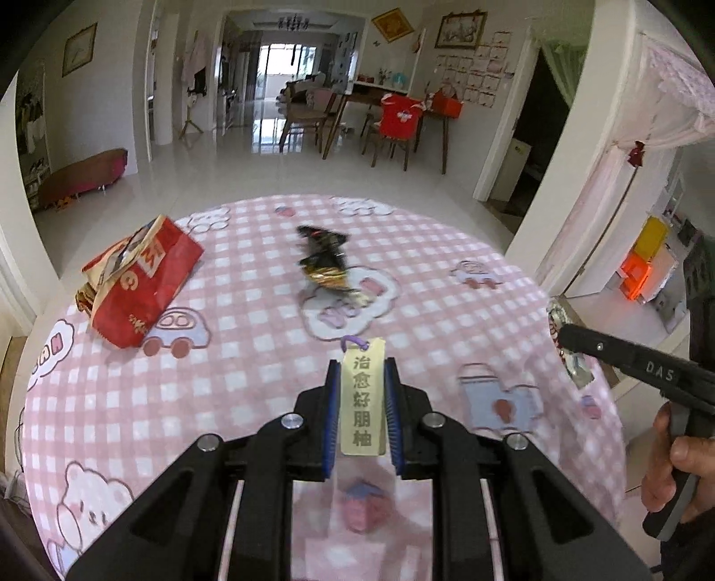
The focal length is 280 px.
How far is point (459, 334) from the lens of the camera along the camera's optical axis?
0.219m

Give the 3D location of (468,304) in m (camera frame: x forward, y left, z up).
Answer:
(0.248, -0.106, -0.004)

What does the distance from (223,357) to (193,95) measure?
470.3 centimetres

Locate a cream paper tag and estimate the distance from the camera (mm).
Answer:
(362, 398), 114 mm

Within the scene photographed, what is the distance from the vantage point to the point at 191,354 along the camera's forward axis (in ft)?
0.542

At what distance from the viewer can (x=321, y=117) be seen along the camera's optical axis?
98.04 inches

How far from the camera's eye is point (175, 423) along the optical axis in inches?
5.11

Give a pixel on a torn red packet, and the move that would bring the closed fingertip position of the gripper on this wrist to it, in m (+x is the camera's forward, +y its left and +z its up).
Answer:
(143,286), offset (0.035, 0.166, 0.045)

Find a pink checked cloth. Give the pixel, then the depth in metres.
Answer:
(250, 367), 0.169 metres

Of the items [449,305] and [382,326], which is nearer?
[382,326]

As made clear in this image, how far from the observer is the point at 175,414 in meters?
0.134

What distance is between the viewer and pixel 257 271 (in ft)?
0.761

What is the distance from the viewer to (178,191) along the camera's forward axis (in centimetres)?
178.0

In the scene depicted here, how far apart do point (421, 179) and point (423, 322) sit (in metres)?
2.856

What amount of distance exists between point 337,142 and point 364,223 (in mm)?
3510

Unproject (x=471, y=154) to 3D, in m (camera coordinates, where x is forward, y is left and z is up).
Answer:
(2.502, -1.233, 1.576)

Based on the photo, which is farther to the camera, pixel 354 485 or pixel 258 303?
pixel 258 303

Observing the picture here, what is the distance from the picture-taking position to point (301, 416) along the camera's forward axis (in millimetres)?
78

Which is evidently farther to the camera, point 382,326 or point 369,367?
point 382,326

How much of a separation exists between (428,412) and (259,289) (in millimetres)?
176
